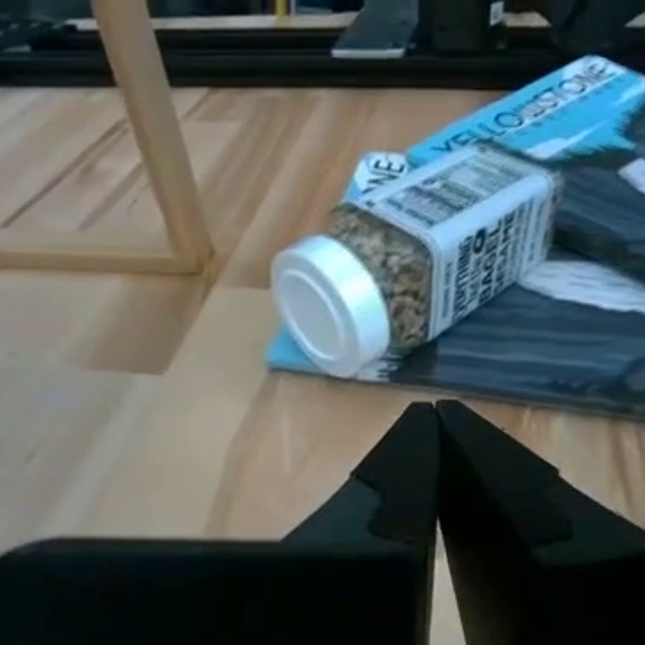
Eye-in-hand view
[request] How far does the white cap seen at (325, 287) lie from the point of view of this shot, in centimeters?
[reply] 16.9 centimeters
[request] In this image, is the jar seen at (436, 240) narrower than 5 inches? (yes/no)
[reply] Yes
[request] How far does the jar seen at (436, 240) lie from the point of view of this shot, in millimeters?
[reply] 179 millimeters
